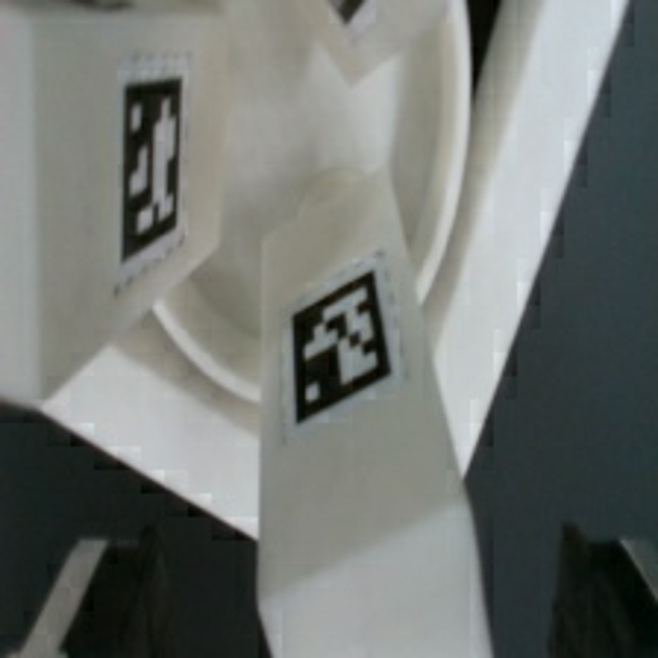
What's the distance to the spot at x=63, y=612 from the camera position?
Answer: 67 millimeters.
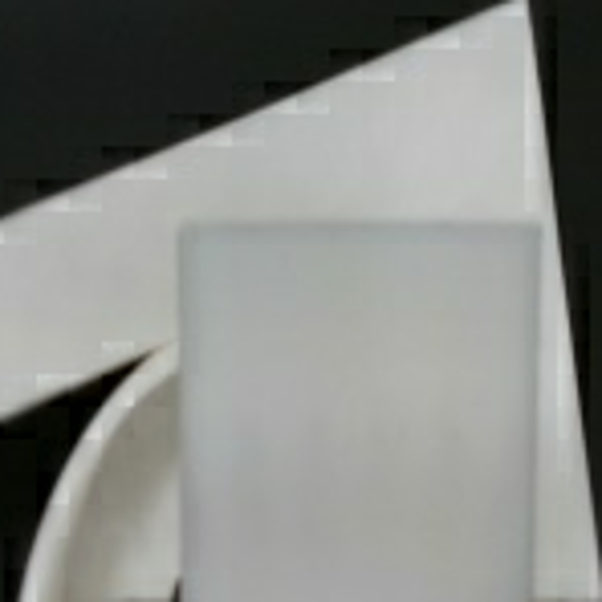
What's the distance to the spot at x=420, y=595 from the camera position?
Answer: 103 millimeters.
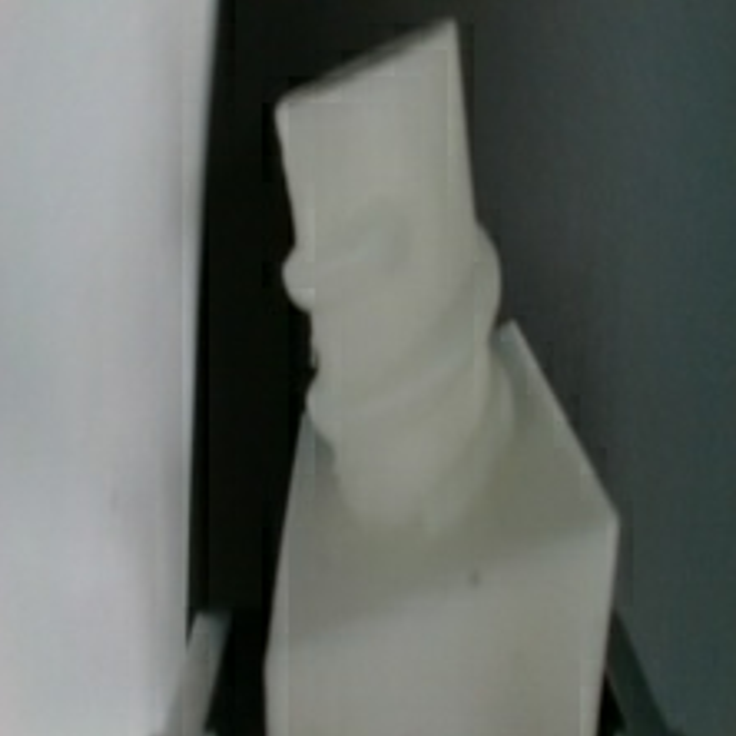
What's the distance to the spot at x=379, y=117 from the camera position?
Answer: 66 millimeters.
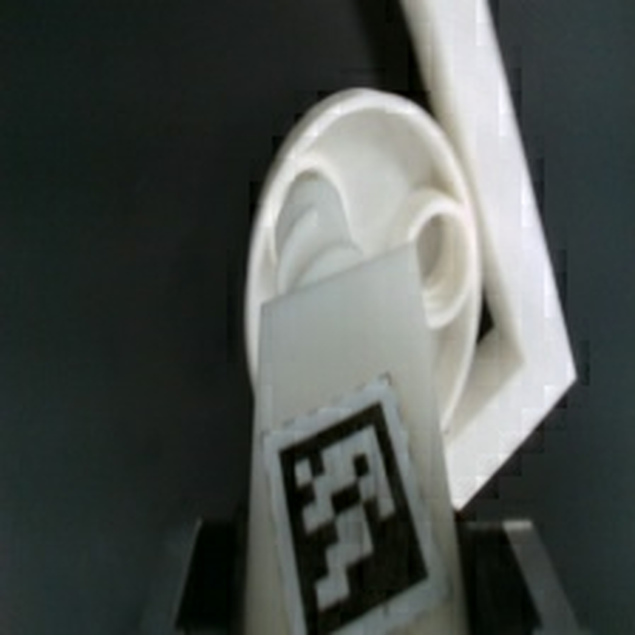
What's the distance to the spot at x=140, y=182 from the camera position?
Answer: 200 millimeters.
